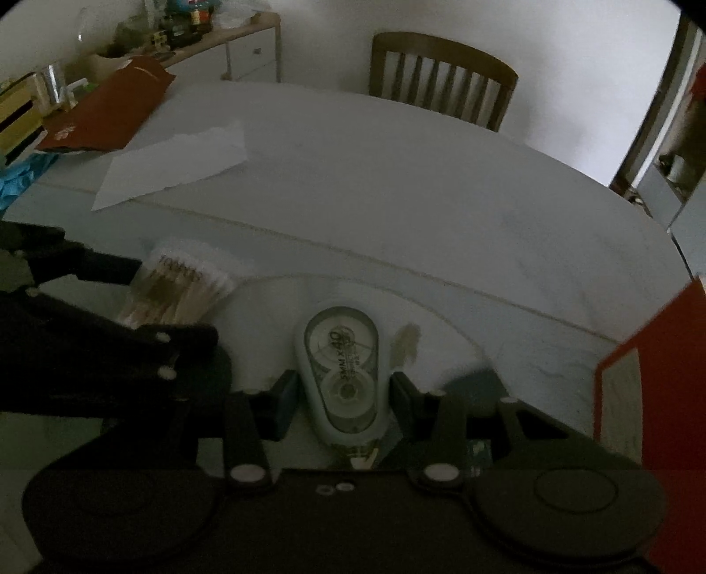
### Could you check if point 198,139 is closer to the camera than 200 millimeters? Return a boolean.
False

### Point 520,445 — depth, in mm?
63 millimeters

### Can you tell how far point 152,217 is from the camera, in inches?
9.4 inches

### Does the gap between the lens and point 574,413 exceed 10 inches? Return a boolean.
False

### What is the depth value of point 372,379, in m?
0.144 meters

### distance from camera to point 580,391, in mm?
176 millimeters

